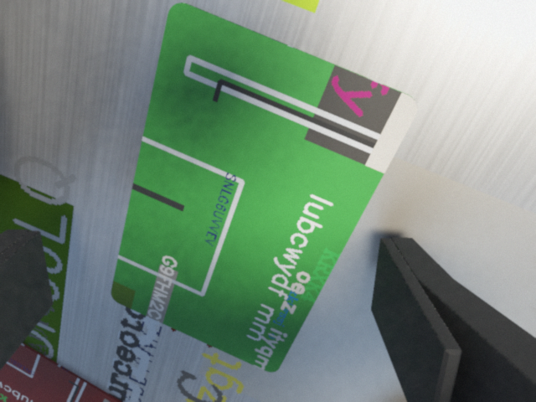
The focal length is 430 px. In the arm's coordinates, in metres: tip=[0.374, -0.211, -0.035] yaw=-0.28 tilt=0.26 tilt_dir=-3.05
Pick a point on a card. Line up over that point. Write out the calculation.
Card: pixel (249, 183)
Spot straight below the gripper: (233, 237)
Gap right in the image ~ 0.004 m
Gap up in the image ~ 0.016 m
Image right, in the arm's axes = (cos(yaw), sin(yaw)) = (cos(-0.28), sin(-0.28)) = (0.961, -0.276)
Image up, in the arm's axes = (-sin(yaw), cos(yaw)) = (0.276, 0.961)
Move = gap right * image right + gap up * image up = 0.004 * (0.961, -0.276) + 0.016 * (0.276, 0.961) = (0.008, 0.014) m
New position = tip + move = (0.374, -0.211) + (0.008, 0.014) = (0.382, -0.197) m
Distance to move = sqrt(0.008**2 + 0.014**2) = 0.016 m
Lined up to begin with (within 0.02 m)? 0.016 < 0.02, so yes
